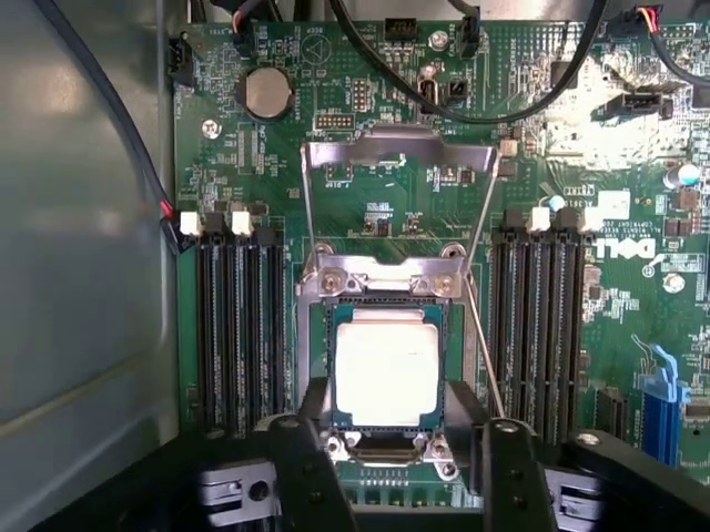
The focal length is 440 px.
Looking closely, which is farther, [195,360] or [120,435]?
[195,360]

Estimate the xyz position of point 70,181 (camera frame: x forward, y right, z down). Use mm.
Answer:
(125, -82, -26)

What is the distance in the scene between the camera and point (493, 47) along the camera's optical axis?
0.588 ft

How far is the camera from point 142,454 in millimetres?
172

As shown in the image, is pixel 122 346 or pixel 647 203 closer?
pixel 122 346

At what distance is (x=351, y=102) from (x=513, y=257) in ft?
0.309

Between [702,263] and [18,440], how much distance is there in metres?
0.248

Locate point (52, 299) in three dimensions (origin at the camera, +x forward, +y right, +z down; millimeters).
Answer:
(118, -83, 8)

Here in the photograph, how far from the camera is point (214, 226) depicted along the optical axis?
0.554 feet

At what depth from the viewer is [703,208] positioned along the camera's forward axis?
182mm

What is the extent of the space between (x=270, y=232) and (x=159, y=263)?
0.169 feet

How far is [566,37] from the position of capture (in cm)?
17.8

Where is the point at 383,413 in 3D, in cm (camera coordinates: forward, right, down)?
(18.5, 1.2, 6.1)

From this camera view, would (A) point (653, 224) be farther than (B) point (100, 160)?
Yes

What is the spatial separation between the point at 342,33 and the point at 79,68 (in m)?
0.101

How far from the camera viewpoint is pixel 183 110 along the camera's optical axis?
0.608 ft

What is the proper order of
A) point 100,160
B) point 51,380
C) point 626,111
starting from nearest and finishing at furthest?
1. point 51,380
2. point 100,160
3. point 626,111

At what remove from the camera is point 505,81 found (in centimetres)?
18.0

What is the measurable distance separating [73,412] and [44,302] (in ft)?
0.119

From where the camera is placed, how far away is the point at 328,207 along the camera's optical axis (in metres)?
0.186

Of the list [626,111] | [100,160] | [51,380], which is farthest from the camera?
[626,111]

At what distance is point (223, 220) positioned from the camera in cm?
17.1

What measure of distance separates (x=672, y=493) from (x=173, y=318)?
176 millimetres
